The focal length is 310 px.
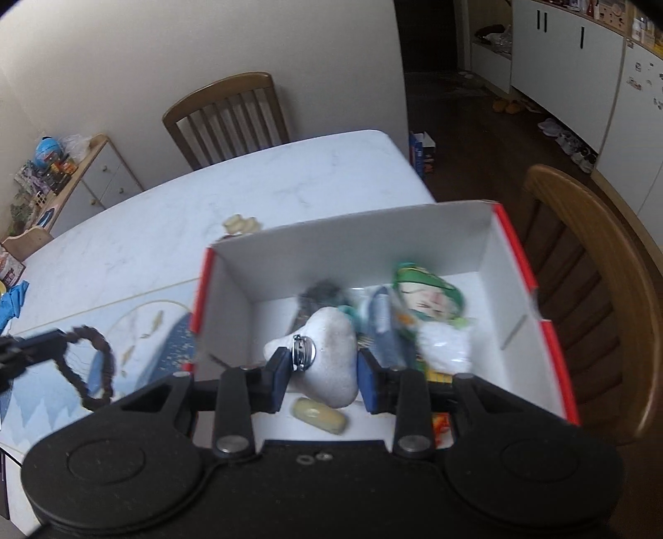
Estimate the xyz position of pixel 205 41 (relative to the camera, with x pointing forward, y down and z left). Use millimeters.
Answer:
(815, -891, 444)

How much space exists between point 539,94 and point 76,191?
106.26 inches

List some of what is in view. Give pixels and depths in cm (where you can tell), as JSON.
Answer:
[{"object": "wooden chair", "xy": [580, 265]}, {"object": "green-hatted doll", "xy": [427, 294], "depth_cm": 27.6}, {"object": "box", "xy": [514, 257], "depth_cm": 22.2}, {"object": "blue patterned mat", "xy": [42, 398]}, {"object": "silver ring", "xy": [300, 353]}]

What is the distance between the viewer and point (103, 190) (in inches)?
38.59

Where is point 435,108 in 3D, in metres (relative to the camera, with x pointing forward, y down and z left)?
(1.981, -1.334, -0.838)

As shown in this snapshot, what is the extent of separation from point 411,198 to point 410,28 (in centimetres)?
267.2

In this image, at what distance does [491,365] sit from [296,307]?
0.224 m

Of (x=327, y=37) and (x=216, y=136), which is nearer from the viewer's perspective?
(x=327, y=37)

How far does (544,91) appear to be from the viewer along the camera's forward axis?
141.3cm

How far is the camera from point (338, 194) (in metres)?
0.453

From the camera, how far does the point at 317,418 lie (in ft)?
0.869

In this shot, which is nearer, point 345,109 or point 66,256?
point 66,256

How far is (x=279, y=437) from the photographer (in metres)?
0.275

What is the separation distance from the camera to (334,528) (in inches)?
1.43

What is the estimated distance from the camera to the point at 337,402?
138mm

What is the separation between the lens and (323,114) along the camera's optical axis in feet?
3.853

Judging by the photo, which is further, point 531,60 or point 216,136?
point 531,60

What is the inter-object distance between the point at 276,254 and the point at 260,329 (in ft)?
0.322
